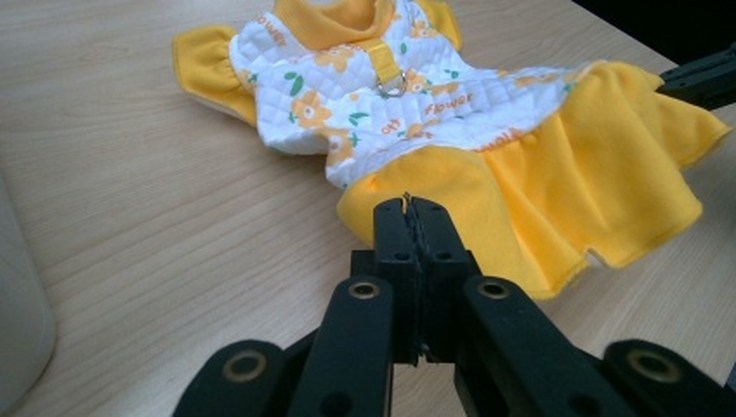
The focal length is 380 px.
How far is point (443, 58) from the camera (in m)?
0.31
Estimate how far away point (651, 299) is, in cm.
22.9
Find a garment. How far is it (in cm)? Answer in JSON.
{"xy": [547, 150], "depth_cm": 16.9}
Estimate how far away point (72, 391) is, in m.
0.16
